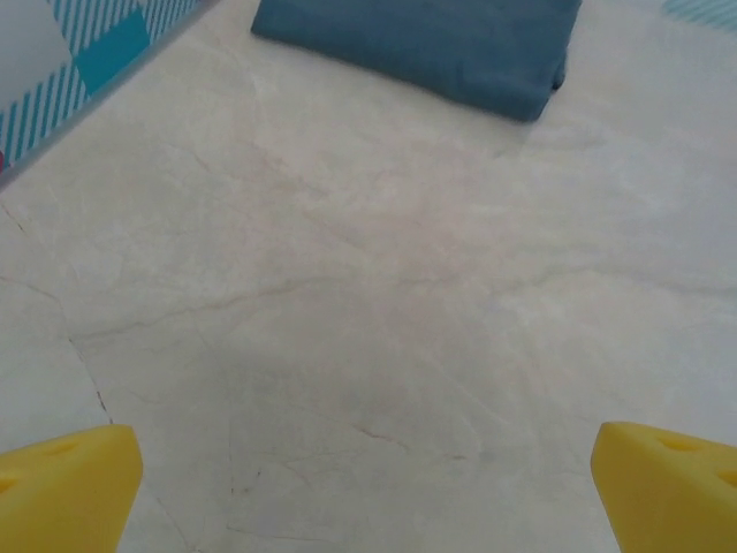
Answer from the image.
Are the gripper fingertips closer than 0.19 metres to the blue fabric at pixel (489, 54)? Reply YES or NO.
NO
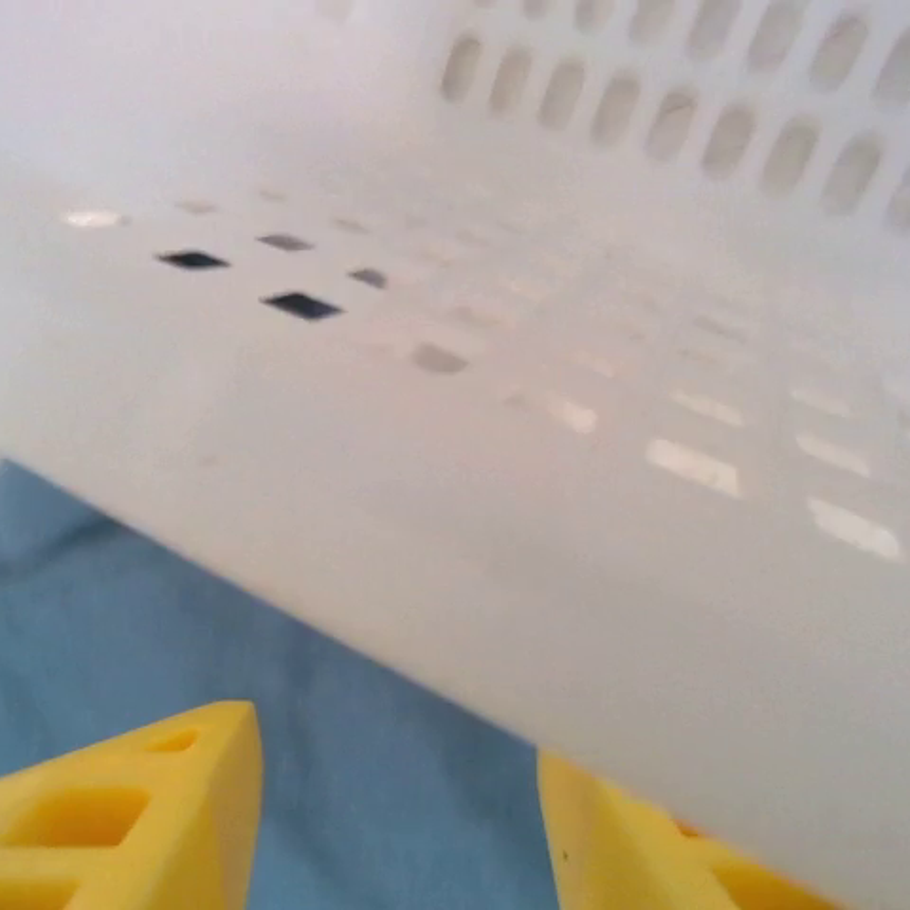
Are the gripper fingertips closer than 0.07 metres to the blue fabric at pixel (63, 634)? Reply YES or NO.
NO
